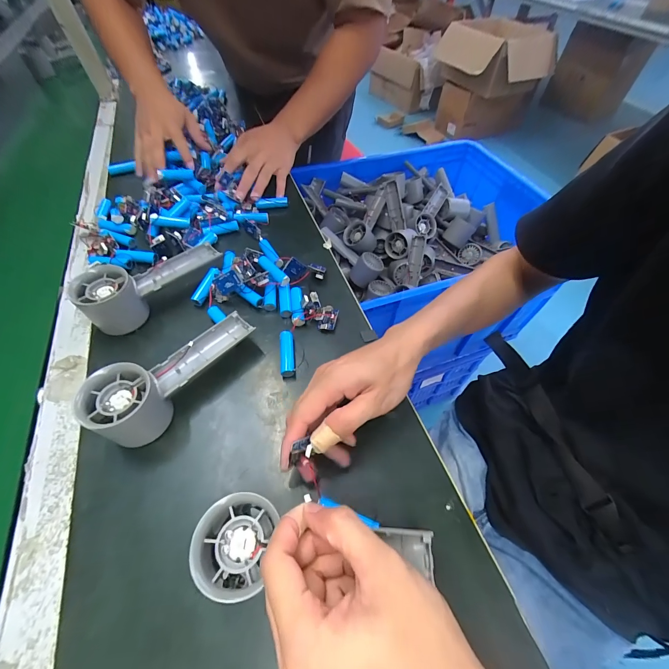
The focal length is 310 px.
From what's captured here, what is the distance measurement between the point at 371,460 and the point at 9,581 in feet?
0.93

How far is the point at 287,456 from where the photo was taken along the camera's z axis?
9.25 inches

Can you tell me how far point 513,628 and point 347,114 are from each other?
93.1 centimetres

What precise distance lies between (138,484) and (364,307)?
14.75 inches

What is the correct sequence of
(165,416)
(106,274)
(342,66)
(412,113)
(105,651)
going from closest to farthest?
1. (105,651)
2. (165,416)
3. (106,274)
4. (342,66)
5. (412,113)

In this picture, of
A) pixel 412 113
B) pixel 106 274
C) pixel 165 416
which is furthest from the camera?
pixel 412 113

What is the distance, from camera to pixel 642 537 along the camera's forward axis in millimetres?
293

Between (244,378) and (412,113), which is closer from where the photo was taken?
(244,378)

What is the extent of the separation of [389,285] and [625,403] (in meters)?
0.43

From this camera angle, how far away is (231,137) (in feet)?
1.93

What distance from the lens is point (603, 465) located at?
1.020ft

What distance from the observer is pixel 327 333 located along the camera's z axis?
0.36 meters

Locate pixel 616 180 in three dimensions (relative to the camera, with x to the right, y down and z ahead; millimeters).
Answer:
(223, -122, 247)

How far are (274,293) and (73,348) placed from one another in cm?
22.7

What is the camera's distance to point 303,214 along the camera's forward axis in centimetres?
49.4

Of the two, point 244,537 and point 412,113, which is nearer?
point 244,537

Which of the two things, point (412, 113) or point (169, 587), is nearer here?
point (169, 587)

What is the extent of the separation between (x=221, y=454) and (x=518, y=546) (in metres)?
0.35

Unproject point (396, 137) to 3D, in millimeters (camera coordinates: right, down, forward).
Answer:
(412, -1296, 2053)

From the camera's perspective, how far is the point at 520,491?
0.35m

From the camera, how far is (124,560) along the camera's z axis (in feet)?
0.78

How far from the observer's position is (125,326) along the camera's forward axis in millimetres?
352

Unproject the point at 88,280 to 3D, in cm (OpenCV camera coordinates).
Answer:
(-26.1, -5.7, 33.0)
